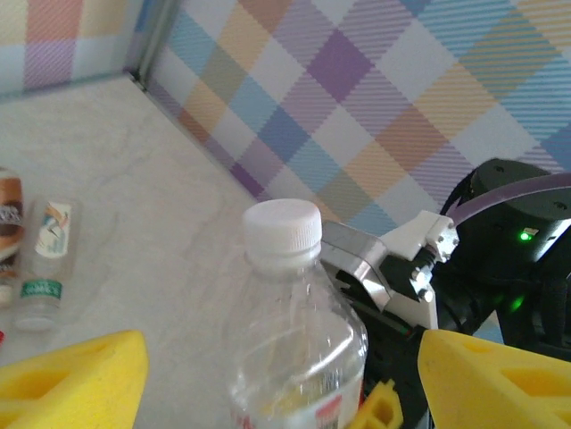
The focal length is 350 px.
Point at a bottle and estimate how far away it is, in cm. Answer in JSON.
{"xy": [50, 241], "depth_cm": 41.4}
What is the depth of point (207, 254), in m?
0.60
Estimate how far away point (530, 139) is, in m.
0.53
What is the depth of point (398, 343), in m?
0.18
